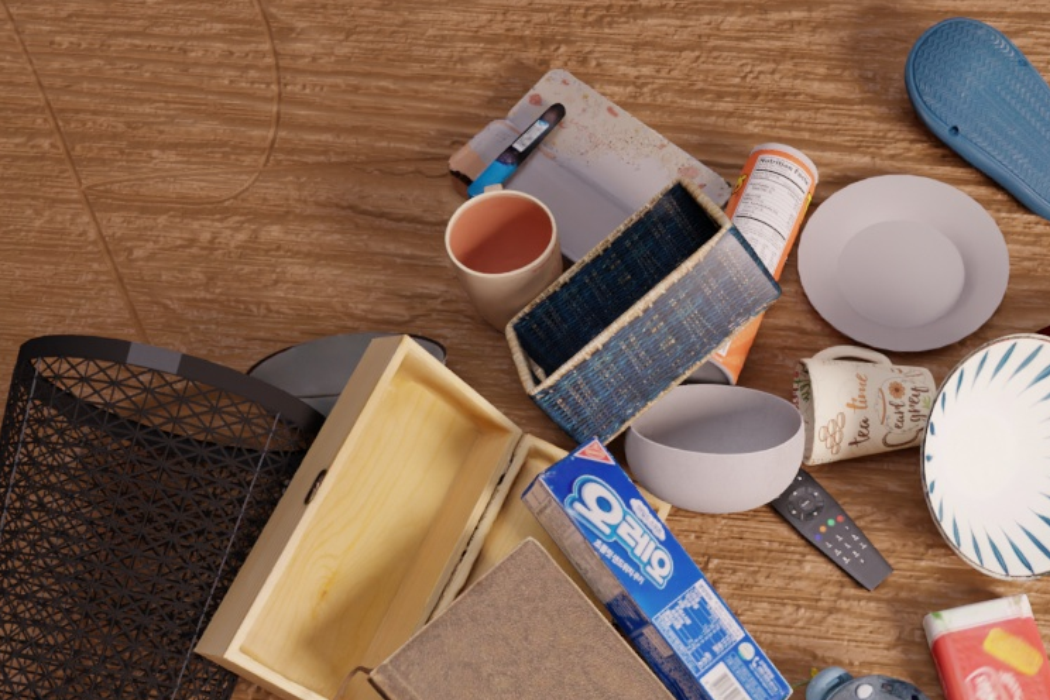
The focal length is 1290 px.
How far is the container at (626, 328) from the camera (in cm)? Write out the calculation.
Endpoints: (534, 403), (740, 231)
Actual size ≈ 19.8 cm
Size in the image = √((740 − 534)² + (403 − 231)²) = 268 px
Depth = focal length × actual size / size in the image = 1290 × 19.8 / 268 = 95.3 cm
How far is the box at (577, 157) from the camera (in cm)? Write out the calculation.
Endpoints: (548, 71), (724, 204)
Actual size ≈ 18.9 cm
Size in the image = √((724 − 548)² + (204 − 71)²) = 221 px
Depth = focal length × actual size / size in the image = 1290 × 18.9 / 221 = 110.3 cm
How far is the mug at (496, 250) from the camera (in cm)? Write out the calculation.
Endpoints: (462, 285), (548, 207)
Actual size ≈ 9.3 cm
Size in the image = √((548 − 462)² + (285 − 207)²) = 116 px
Depth = focal length × actual size / size in the image = 1290 × 9.3 / 116 = 103.4 cm
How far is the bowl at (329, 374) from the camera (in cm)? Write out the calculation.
Endpoints: (248, 375), (446, 355)
Actual size ≈ 15.4 cm
Size in the image = √((446 − 248)² + (375 − 355)²) = 199 px
Depth = focal length × actual size / size in the image = 1290 × 15.4 / 199 = 99.8 cm
